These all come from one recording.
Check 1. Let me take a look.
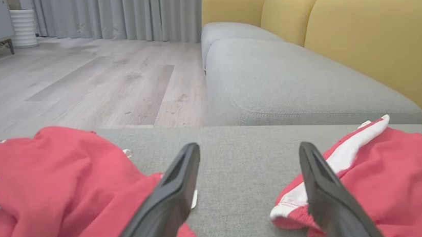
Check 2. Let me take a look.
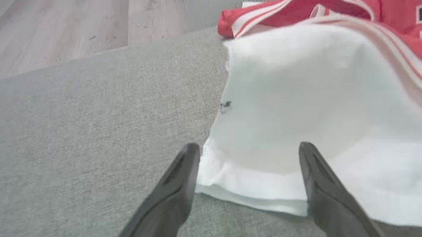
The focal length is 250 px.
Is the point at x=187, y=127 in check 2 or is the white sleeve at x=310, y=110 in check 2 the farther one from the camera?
the point at x=187, y=127 in check 2
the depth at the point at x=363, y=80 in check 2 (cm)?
10.4 centimetres
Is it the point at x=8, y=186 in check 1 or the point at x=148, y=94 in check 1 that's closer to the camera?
the point at x=8, y=186 in check 1
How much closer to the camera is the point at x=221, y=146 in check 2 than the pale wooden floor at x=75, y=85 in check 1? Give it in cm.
161.1 centimetres
